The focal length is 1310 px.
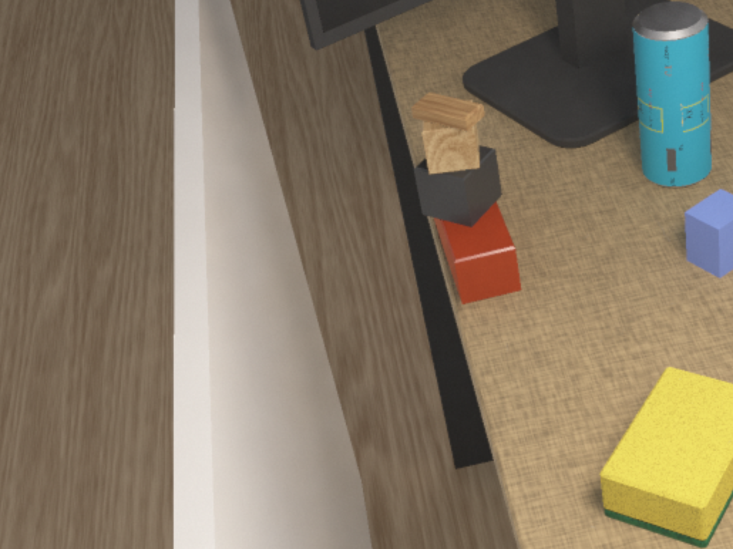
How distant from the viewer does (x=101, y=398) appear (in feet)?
7.163

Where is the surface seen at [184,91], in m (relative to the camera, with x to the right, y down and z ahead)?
(-0.136, -0.137, 0.995)

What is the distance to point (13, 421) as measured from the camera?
2.180 m

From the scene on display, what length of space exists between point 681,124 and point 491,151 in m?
0.145

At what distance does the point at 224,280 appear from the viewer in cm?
88.0

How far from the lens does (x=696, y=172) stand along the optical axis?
970 millimetres

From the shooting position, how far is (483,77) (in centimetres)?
114.5

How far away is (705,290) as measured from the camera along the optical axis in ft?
2.898

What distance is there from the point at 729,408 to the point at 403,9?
0.416 meters

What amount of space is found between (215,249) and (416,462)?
111.3 cm

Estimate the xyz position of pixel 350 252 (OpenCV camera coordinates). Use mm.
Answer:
(-28, -40, 2376)

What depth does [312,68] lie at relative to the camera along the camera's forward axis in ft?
9.677

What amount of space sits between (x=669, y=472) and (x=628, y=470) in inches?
0.90

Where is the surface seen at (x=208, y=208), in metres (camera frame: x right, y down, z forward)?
(-0.105, -0.044, 0.883)

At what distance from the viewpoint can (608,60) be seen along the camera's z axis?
1.130m

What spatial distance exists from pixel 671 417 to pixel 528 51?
0.507m

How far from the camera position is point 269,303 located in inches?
45.34
